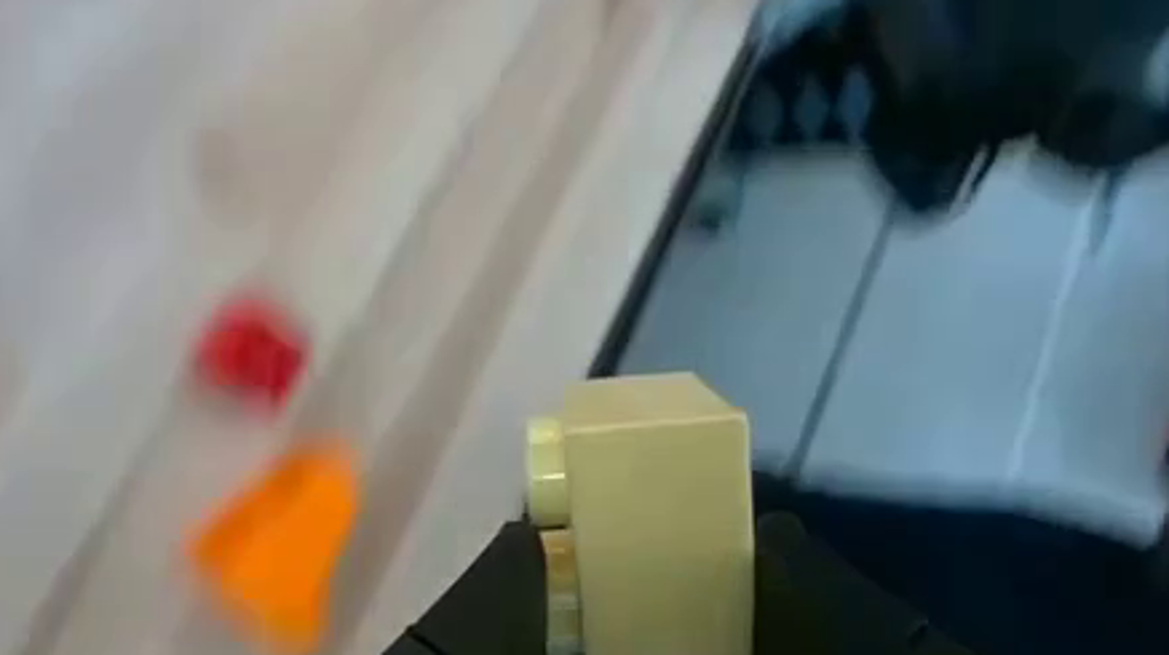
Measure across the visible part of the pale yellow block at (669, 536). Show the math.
Actual size ≈ 1.9 cm
Opposite edges: (572, 544), (751, 530)
Size in pixels = sqrt((751 - 572)^2 + (544 - 530)^2) = 180 px
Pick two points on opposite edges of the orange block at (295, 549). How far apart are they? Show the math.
Actual size ≈ 6.2 cm
Opposite edges: (235, 610), (356, 489)
Size in pixels = sqrt((356 - 235)^2 + (610 - 489)^2) = 171 px
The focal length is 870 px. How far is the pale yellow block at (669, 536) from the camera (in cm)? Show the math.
Distance from the camera = focal length * actual size / size in pixels = 870 * 1.9 / 180 = 9.2 cm
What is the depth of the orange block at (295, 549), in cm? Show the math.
Distance from the camera = focal length * actual size / size in pixels = 870 * 6.2 / 171 = 31.5 cm
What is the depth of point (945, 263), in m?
2.774
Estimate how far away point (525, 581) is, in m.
0.086
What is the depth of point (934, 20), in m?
0.701
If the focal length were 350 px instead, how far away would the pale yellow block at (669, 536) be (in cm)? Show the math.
Distance from the camera = focal length * actual size / size in pixels = 350 * 1.9 / 180 = 3.7 cm
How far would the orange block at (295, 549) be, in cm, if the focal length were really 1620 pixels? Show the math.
Distance from the camera = focal length * actual size / size in pixels = 1620 * 6.2 / 171 = 58.7 cm
